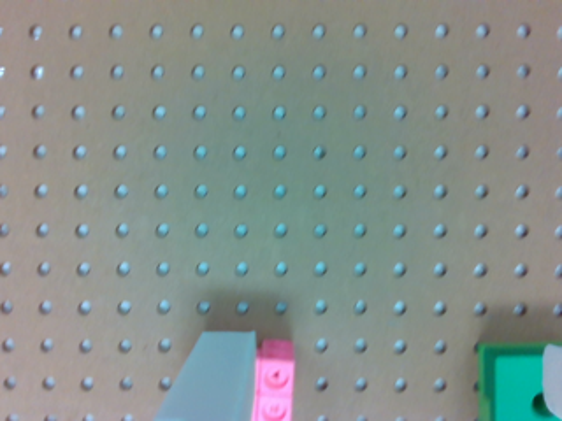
(1) Depth estimate for the surface at (x=188, y=295), please. Use a full sentence.
Solution: The surface at (x=188, y=295) sits 344 mm from the camera.
(2) Camera distance of the surface at (x=150, y=164)? Use a full sentence.
Solution: Measured from the camera, the surface at (x=150, y=164) is 340 mm away.
(3) Say the depth of the surface at (x=302, y=57). Use a full sentence.
Solution: Seen from the camera, the surface at (x=302, y=57) lies at a depth of 335 mm.
(4) Length of the straight line joining the surface at (x=185, y=64) and the surface at (x=150, y=164)? Use a full sentence.
Solution: Taking depth into account, the surface at (x=185, y=64) and the surface at (x=150, y=164) are 66 mm apart.
